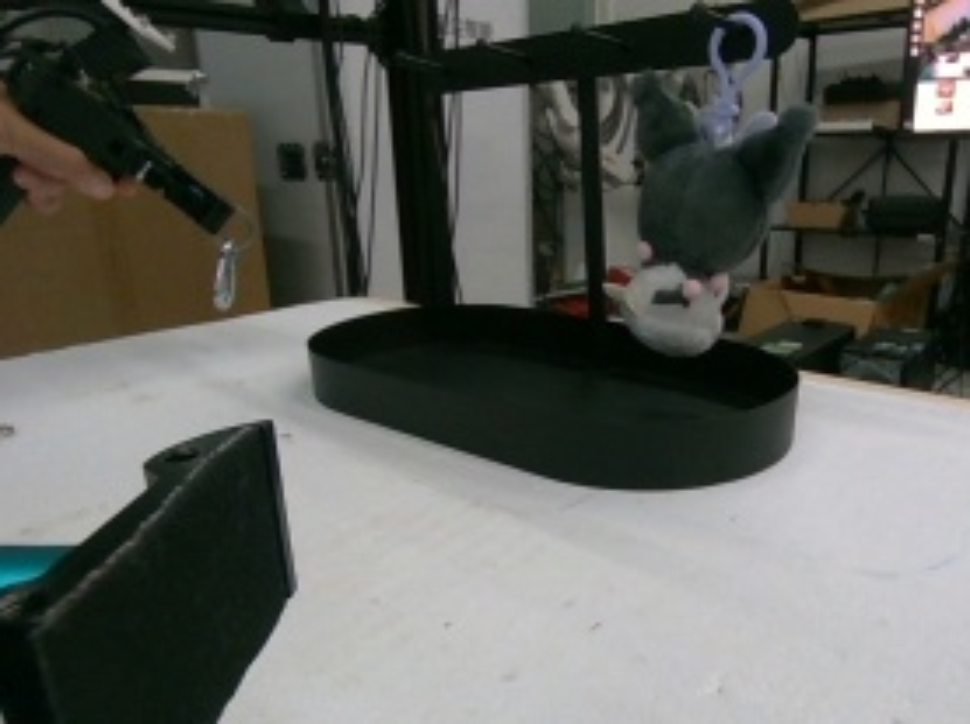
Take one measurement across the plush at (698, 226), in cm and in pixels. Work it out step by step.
Actual size ≈ 10.6 cm
Edge pixels: (672, 355), (715, 146)
Size in pixels = √((715 − 672)² + (355 − 146)²) = 213 px
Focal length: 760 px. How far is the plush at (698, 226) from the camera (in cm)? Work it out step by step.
Distance = focal length × actual size ÷ size in pixels = 760 × 10.6 ÷ 213 = 37.8 cm
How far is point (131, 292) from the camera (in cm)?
183.6
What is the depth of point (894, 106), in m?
2.73
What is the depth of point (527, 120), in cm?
249.3
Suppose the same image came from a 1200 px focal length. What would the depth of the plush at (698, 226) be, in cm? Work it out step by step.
Distance = focal length × actual size ÷ size in pixels = 1200 × 10.6 ÷ 213 = 59.7 cm
